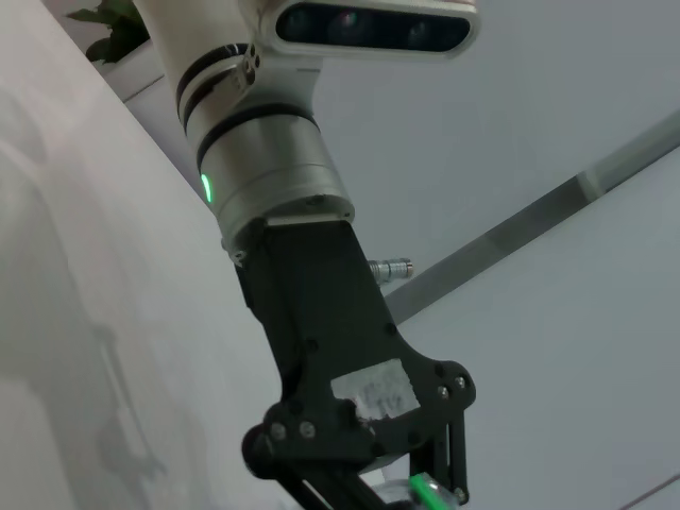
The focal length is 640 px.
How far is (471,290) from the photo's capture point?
1.25 meters

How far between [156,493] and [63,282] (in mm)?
131

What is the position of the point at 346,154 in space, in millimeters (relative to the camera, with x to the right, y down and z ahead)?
(0, -140, 883)

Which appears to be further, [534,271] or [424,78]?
[534,271]

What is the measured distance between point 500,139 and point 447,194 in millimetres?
113

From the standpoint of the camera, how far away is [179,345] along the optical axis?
1.565 feet

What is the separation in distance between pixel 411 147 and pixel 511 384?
0.46m

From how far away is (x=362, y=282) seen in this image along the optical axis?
0.30 metres

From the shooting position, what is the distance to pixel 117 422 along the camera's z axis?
34.6cm

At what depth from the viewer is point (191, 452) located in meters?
0.41

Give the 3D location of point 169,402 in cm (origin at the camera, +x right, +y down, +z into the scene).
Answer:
(-11.3, 9.3, 41.2)

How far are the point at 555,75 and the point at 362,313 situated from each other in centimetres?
74.7

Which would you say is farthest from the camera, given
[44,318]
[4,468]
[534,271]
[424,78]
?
[534,271]

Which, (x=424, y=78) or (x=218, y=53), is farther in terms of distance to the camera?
(x=424, y=78)

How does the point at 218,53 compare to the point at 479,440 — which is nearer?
the point at 218,53

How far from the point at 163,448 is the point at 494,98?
702 millimetres

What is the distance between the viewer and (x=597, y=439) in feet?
3.19

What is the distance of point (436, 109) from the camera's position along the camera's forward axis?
2.904ft

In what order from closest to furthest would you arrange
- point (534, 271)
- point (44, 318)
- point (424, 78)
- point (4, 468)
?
point (4, 468) < point (44, 318) < point (424, 78) < point (534, 271)

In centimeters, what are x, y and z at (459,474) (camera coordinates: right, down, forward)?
(4.9, 9.4, 28.0)

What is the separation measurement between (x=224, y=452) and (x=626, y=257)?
89.1 centimetres

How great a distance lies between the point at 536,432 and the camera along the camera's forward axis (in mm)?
1028

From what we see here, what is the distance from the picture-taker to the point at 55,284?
0.36 metres
